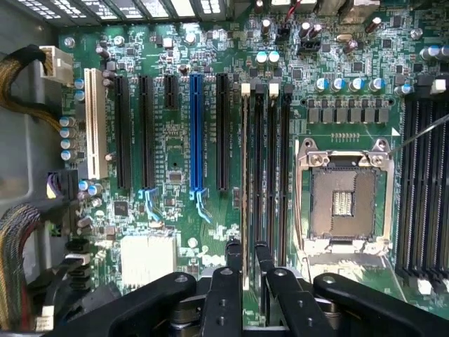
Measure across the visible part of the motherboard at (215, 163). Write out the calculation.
Real size ≈ 27.5 cm
Edge pixels: (66, 165), (405, 162)
Apparent size = √((405 − 66)² + (165 − 162)²) = 339 px
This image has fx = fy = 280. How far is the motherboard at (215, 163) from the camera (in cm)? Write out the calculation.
Distance from the camera = focal length × real size / apparent size = 280 × 27.5 / 339 = 22.7 cm
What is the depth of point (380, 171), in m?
0.215
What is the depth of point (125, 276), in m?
0.229
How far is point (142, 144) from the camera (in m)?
0.220
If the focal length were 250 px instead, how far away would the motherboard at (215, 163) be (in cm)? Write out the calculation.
Distance from the camera = focal length × real size / apparent size = 250 × 27.5 / 339 = 20.3 cm
